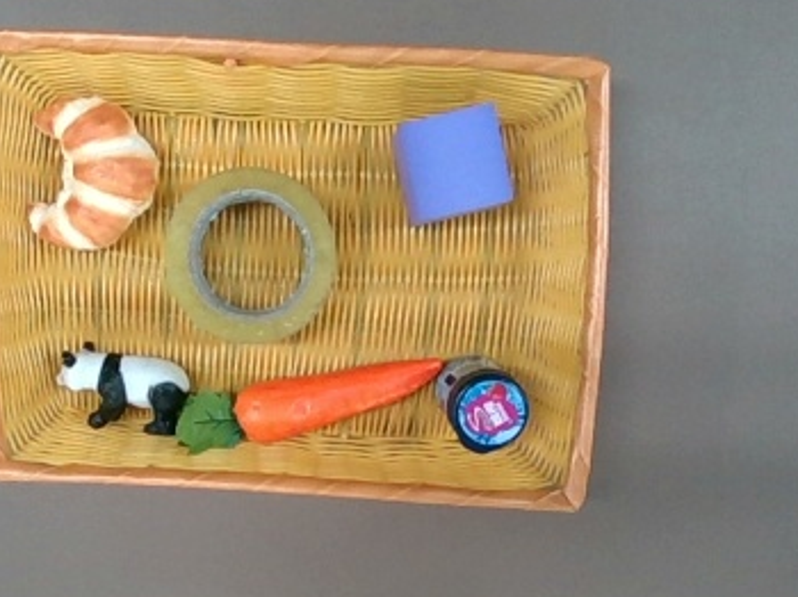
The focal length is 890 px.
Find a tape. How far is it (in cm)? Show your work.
Location: (240, 185)
Edges: (250, 169), (250, 342)
Apparent size = 342 − 169 = 173 px
Actual size ≈ 11.1 cm
Depth = focal length × actual size / apparent size = 890 × 11.1 / 173 = 57.1 cm
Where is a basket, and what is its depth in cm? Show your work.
Location: (502, 285)
Edges: (272, 490), (293, 44)
Apparent size = √((293 − 272)² + (490 − 44)²) = 446 px
Actual size ≈ 28.1 cm
Depth = focal length × actual size / apparent size = 890 × 28.1 / 446 = 56.1 cm
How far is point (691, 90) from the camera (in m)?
0.59
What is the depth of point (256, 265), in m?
0.62
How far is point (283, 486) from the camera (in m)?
0.57
